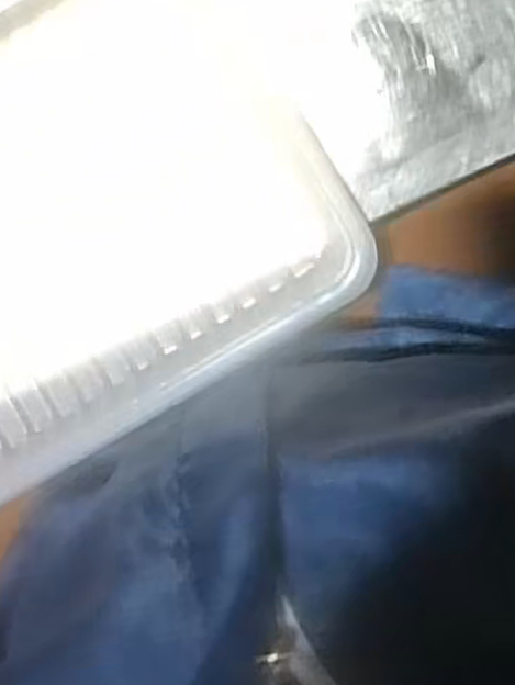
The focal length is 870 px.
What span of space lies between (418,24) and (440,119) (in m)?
0.05

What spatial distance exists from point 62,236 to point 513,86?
9.10 inches

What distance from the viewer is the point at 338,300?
394mm

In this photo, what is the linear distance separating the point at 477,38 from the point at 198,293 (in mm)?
180

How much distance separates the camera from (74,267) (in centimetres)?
42.7

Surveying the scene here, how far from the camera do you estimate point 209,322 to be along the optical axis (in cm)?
41.4

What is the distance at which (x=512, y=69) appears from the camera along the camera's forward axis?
39.7cm

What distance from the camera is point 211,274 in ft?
1.38

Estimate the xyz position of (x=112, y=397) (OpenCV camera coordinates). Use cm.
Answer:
(-6.8, 2.4, 42.0)

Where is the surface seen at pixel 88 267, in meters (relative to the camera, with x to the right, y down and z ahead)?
(-0.083, -0.038, 0.427)

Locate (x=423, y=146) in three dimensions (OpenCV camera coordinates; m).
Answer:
(0.080, -0.095, 0.408)

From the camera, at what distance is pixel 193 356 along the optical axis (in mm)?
411

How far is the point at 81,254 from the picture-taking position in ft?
1.40

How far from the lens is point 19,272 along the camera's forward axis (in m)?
0.43

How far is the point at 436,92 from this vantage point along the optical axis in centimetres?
40.2
